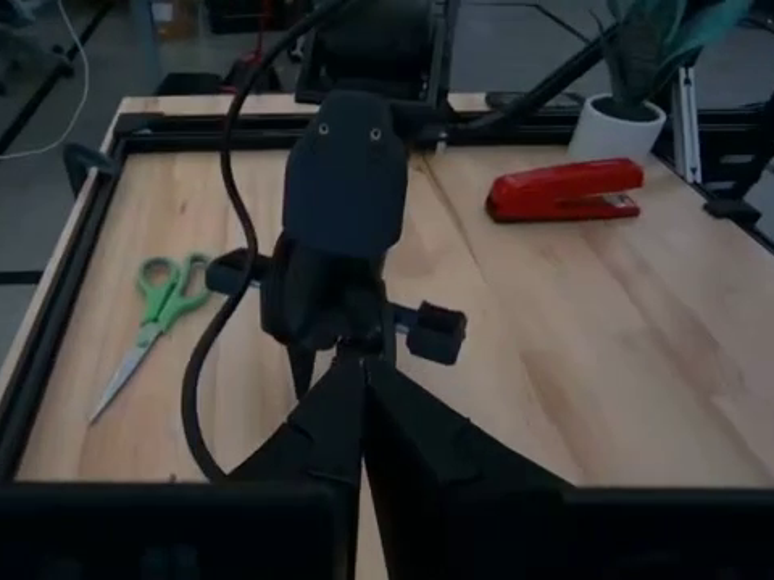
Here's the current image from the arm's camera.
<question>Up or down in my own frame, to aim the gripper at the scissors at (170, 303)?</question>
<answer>Down</answer>
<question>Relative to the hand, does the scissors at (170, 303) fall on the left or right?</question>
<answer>Left</answer>
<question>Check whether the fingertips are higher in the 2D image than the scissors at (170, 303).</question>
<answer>No</answer>
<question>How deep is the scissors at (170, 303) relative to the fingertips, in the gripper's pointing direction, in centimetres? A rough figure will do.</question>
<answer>34 centimetres</answer>
